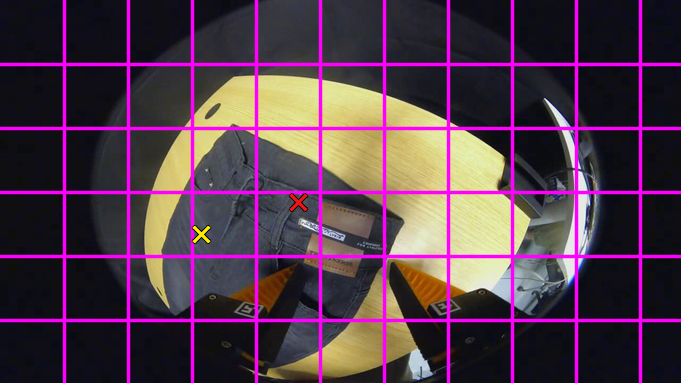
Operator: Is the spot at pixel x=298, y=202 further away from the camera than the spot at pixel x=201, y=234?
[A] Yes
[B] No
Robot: [B]
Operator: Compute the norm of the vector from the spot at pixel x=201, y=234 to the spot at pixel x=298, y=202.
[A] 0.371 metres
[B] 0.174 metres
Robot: [B]
